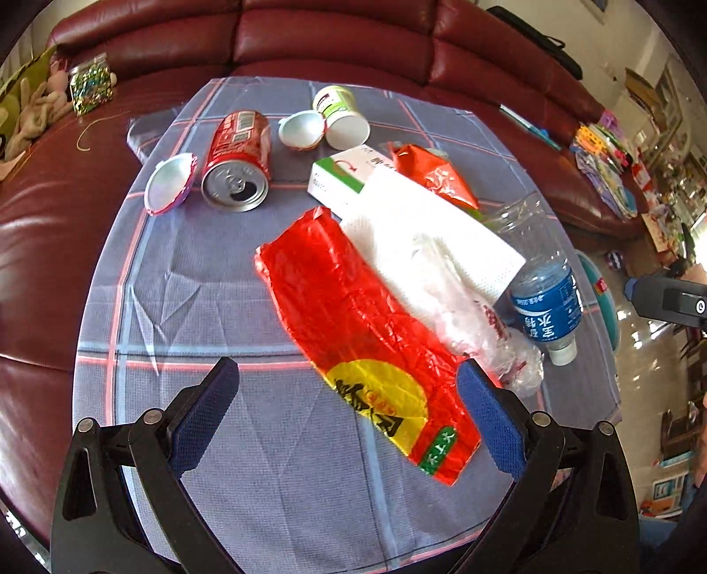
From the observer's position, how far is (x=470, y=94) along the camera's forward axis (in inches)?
32.25

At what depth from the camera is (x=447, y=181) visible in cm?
20.2

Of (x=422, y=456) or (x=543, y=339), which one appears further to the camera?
(x=543, y=339)

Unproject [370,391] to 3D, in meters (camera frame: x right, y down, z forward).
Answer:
(0.016, 0.063, 0.157)

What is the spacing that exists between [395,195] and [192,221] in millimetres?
165

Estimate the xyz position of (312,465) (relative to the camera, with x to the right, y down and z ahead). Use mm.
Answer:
(-20, 105, 135)

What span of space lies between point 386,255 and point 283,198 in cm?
10.8

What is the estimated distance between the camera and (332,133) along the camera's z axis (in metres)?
0.26

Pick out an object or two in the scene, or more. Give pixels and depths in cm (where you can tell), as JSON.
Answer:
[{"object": "clear plastic bag", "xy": [481, 326]}, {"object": "white-green cup", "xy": [340, 117], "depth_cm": 24.5}, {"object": "dark red leather sofa", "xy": [332, 39]}, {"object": "blue label", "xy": [545, 304], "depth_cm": 16.7}, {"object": "green-white box", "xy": [340, 175], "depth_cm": 20.8}, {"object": "checked grey tablecloth", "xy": [212, 282], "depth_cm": 17.7}]

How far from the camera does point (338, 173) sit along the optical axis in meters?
0.21

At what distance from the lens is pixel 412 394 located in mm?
163

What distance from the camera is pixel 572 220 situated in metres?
0.72

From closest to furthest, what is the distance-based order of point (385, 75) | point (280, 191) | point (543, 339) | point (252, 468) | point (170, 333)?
1. point (252, 468)
2. point (170, 333)
3. point (543, 339)
4. point (280, 191)
5. point (385, 75)

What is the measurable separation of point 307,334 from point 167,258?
0.418 ft

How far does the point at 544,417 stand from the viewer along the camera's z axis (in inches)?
2.47

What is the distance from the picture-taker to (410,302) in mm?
183

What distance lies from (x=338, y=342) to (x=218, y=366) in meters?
0.08
